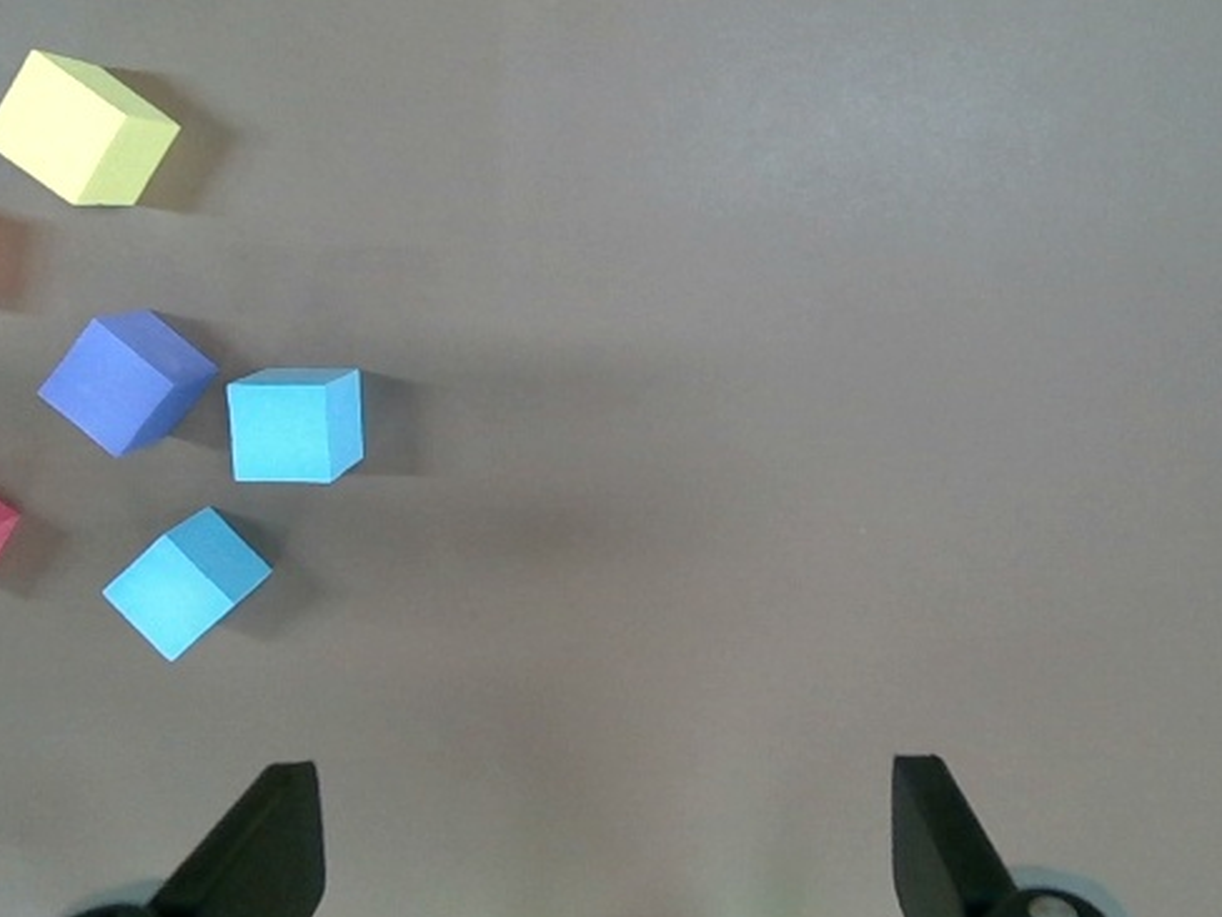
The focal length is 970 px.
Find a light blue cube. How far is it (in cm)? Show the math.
Pixel: (196, 569)
Endpoints: (154, 546), (220, 618)
Apparent span = √((220 − 154)² + (618 − 546)²) = 98 px
Physical span ≈ 5.9 cm
Distance = focal length × physical span ÷ apparent span = 970 × 5.9 ÷ 98 = 58.4 cm
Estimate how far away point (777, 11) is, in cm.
57.5
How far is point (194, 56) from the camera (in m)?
0.586
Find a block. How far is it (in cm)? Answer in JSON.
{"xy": [68, 124], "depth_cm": 53.5}
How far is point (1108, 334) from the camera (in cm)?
60.9
